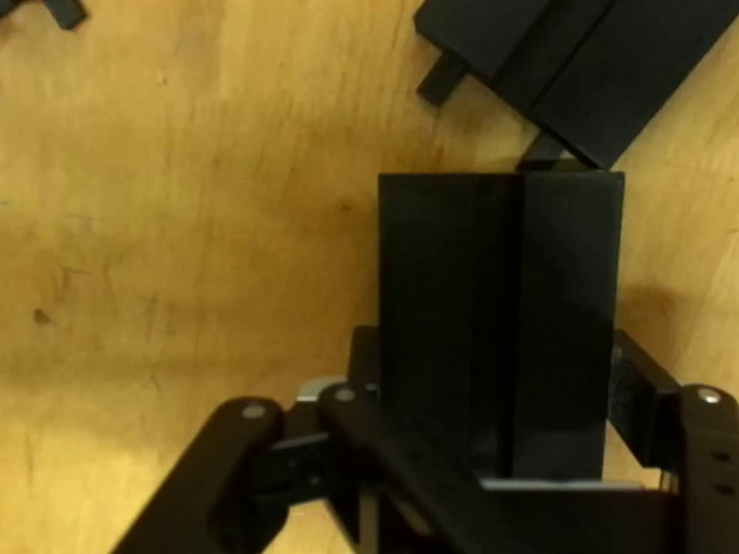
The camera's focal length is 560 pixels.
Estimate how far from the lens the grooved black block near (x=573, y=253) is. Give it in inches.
Looks like 5.8 in.
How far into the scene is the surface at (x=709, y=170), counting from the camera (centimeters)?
Estimated at 15.7 cm.
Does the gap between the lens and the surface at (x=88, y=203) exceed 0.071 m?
yes
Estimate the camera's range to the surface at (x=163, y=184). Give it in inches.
Around 6.8 in.
